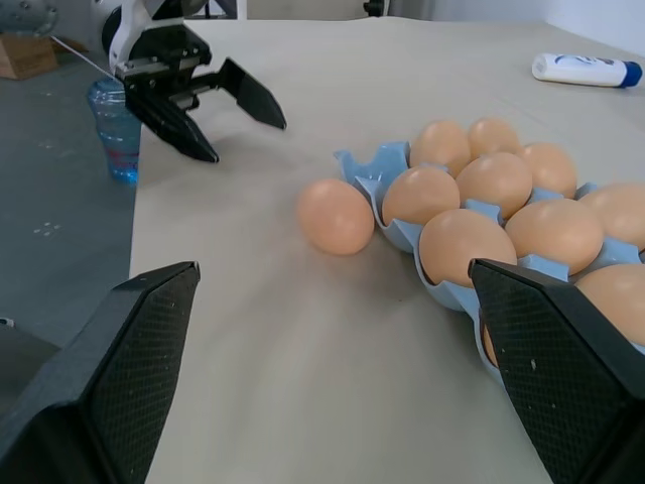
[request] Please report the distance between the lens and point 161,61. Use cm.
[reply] 27.7
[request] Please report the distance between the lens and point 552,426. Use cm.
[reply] 6.9
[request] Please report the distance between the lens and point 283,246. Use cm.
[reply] 24.8
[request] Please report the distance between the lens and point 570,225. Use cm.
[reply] 18.9
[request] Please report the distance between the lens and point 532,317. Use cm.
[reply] 7.6
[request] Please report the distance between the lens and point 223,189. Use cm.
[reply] 28.4
